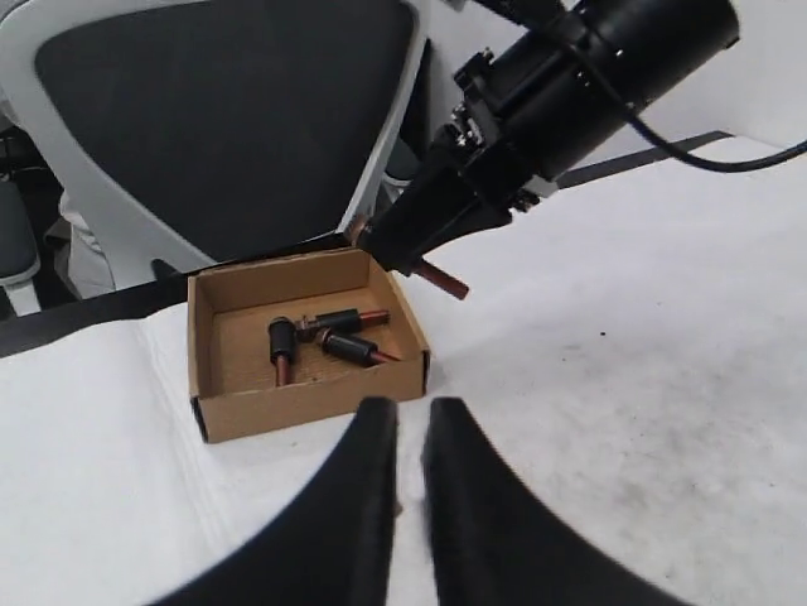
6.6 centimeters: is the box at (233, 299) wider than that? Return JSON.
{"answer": true}
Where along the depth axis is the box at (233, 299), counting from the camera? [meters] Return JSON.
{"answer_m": 0.524}
